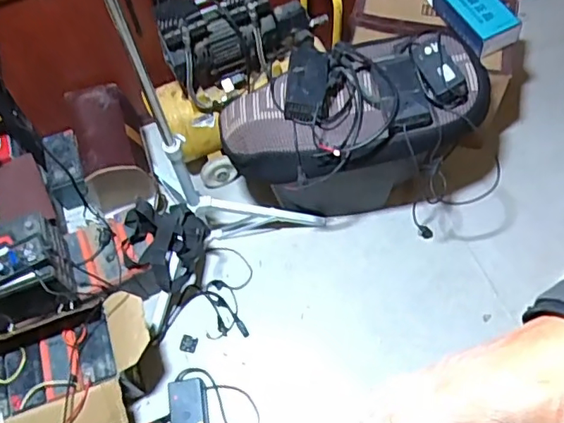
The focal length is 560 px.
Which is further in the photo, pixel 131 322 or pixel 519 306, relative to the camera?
pixel 519 306

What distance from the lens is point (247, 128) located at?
1247 millimetres

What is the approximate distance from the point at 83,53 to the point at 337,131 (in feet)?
2.10

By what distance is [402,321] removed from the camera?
1.37m

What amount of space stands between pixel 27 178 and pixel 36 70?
270mm

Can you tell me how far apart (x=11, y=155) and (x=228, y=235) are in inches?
23.07

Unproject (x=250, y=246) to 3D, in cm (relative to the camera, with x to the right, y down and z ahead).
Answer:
(-8.4, 9.3, 149.7)

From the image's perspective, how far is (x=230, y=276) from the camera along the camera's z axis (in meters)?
1.45

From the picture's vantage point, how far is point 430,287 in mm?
1412

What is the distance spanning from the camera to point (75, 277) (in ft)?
4.19

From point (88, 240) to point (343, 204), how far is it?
66.3cm

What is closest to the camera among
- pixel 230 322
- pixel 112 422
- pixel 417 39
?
pixel 112 422

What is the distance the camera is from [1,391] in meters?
1.15

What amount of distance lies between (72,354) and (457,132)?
0.96m

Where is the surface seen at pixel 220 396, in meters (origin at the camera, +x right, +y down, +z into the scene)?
(-0.146, 0.437, 1.323)

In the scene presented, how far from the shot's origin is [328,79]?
1234 millimetres

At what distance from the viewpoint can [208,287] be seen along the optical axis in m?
1.45

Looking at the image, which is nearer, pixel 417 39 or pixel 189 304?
pixel 417 39

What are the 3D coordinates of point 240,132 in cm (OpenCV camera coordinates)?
(-9.2, -17.8, 125.3)

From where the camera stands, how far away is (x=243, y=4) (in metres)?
1.22

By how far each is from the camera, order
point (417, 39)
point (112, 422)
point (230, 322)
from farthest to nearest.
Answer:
point (230, 322) > point (417, 39) > point (112, 422)

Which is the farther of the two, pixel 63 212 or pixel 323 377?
pixel 63 212

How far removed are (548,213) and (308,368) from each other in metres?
0.77
